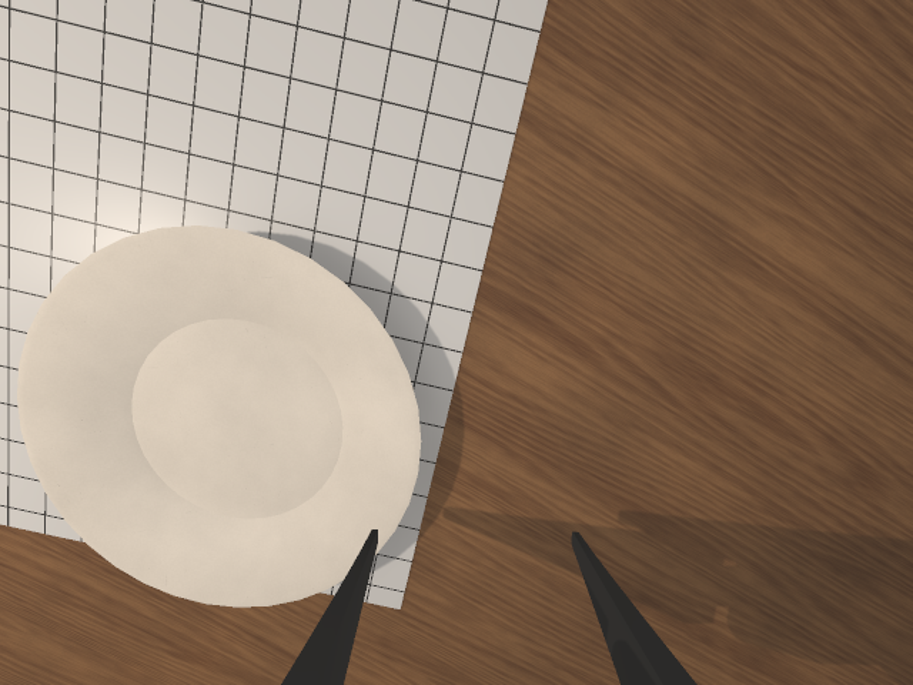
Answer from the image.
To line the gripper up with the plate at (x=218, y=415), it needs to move 11.9 centimeters to the left.
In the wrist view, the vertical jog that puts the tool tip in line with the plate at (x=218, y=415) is 4.5 centimeters up.
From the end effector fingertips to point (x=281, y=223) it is 15.8 centimeters.
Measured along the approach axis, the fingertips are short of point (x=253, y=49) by 2.6 centimeters.
